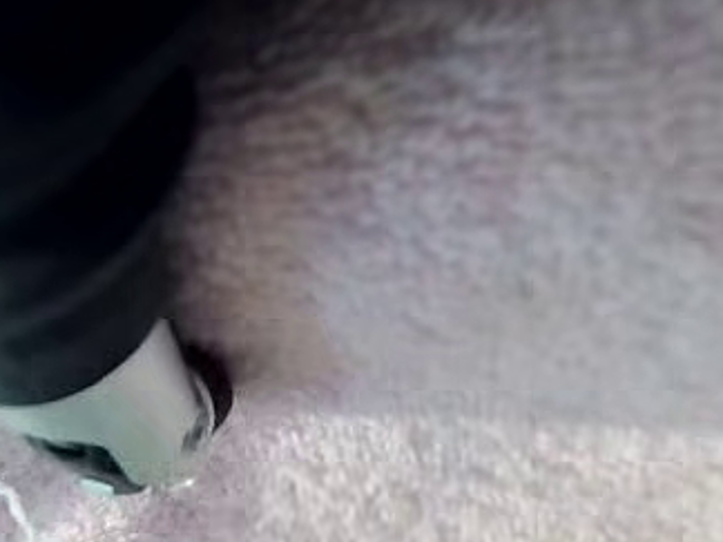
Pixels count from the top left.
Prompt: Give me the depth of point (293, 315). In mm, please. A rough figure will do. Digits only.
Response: 85

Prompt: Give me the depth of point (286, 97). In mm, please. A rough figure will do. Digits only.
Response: 76

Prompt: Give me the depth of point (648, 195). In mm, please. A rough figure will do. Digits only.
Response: 76

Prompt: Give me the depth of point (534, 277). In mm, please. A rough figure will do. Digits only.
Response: 80

